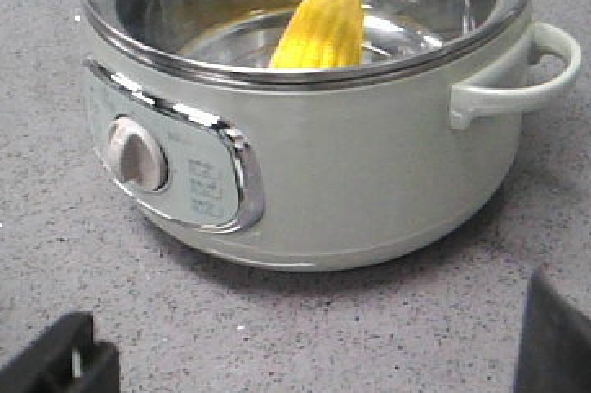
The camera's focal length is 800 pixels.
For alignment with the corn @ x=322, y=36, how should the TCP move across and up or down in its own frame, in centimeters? Right: 0.9 centimeters, down: 3.0 centimeters.
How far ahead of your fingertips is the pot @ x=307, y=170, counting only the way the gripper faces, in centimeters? Roughly 23.8 centimeters.
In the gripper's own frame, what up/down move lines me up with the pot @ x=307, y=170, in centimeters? Down: 6.8 centimeters.
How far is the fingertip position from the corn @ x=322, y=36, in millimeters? Roughly 345 millimeters.
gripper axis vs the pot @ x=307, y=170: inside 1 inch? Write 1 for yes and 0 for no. 0
